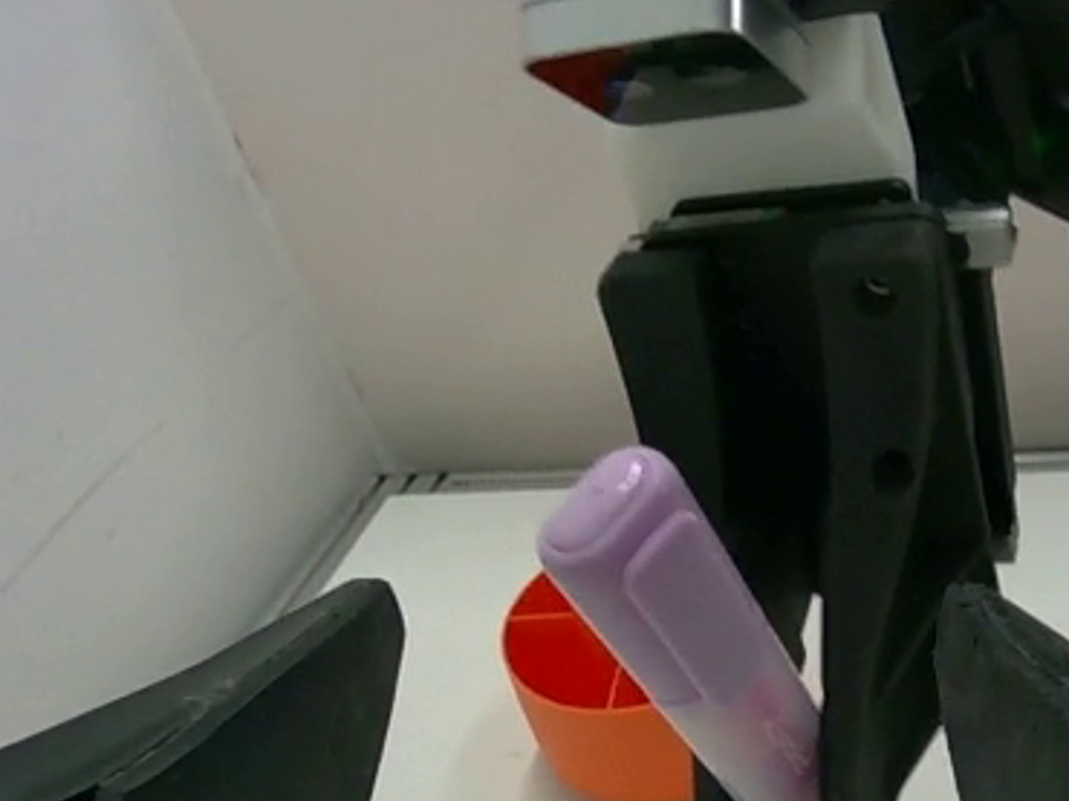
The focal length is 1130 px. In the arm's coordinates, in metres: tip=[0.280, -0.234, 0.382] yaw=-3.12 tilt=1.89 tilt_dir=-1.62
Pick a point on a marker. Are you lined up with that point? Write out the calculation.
Marker: at (691, 640)
Going straight down, the gripper lands: below the image
Error right in the image ≈ 0.000 m
Error up in the image ≈ 0.012 m
Image right, in the arm's axes = (cos(yaw), sin(yaw)) = (cos(-3.12), sin(-3.12)) = (-1.000, -0.022)
Image up, in the arm's axes = (-sin(yaw), cos(yaw)) = (0.022, -1.000)
Move = error right · image right + error up · image up = 0.000 · (-1.000, -0.022) + 0.012 · (0.022, -1.000) = (0.000, -0.012) m
New position = tip + move = (0.280, -0.234) + (0.000, -0.012) = (0.280, -0.246) m
Distance to move = √(0.000² + (-0.012)²) = 0.012 m
Lined up (within 0.02 m)? 0.012 < 0.02, so yes
